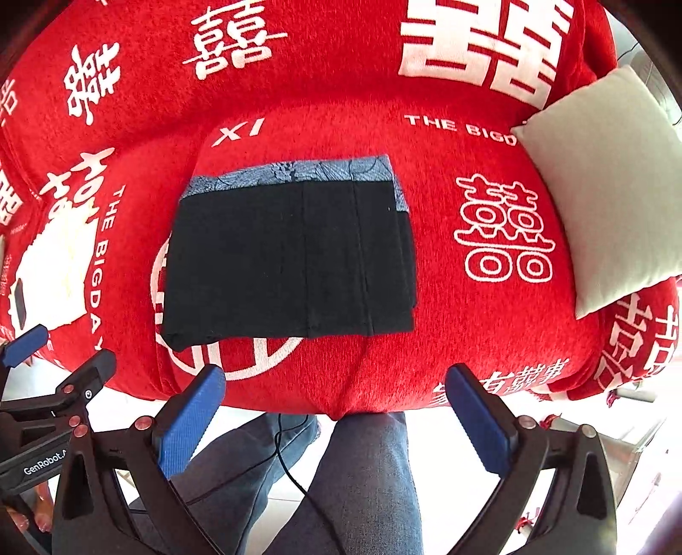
estimated depth of the point at column 515, row 249: 305 mm
nearer item, the point at column 339, row 162 vs the point at column 260, row 73: the point at column 339, row 162
range to the point at column 512, row 307: 294 mm
the point at column 269, row 393/the point at column 381, row 195 closer to camera: the point at column 381, row 195
depth of the point at column 433, row 314: 298 mm
distance from the point at column 339, row 162 to the point at column 512, row 307: 287 mm
